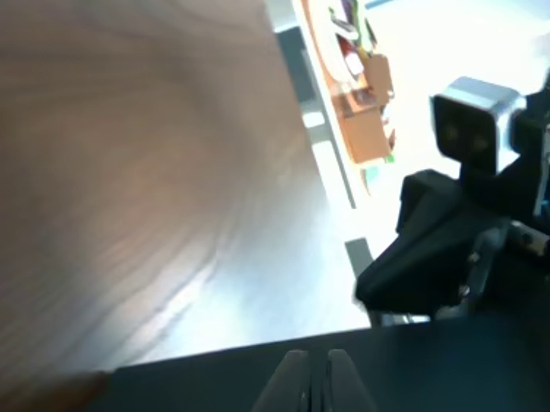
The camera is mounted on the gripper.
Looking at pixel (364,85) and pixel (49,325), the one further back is pixel (364,85).
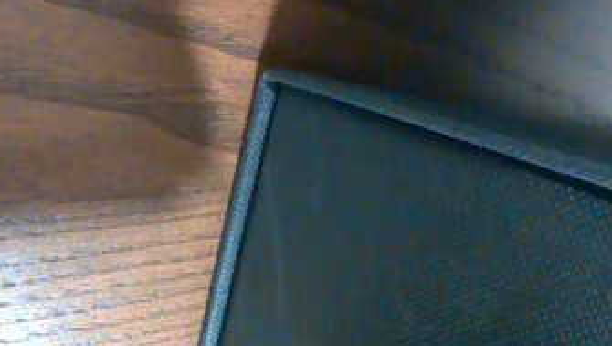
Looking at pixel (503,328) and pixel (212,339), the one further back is pixel (212,339).
